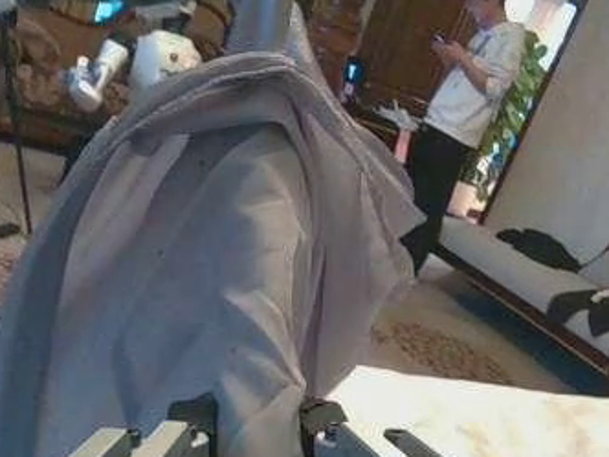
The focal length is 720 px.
- Is pixel (597, 204) farther from the camera than pixel (468, 336)?
- Yes
- Range to pixel (470, 87)?
- About 12.6 ft
- Report the depth value at pixel (461, 279).
- About 15.5 ft
- Depth to pixel (441, 120), please.
- About 12.9 ft
- Which is further off, pixel (477, 446) or pixel (439, 311)?
- Pixel (439, 311)
- What is the Euclidean distance between pixel (439, 311) and pixel (597, 204)?
- About 3.8 ft
- Judging from the image, how far is pixel (441, 120) from pixel (470, 87)?
- About 0.7 ft
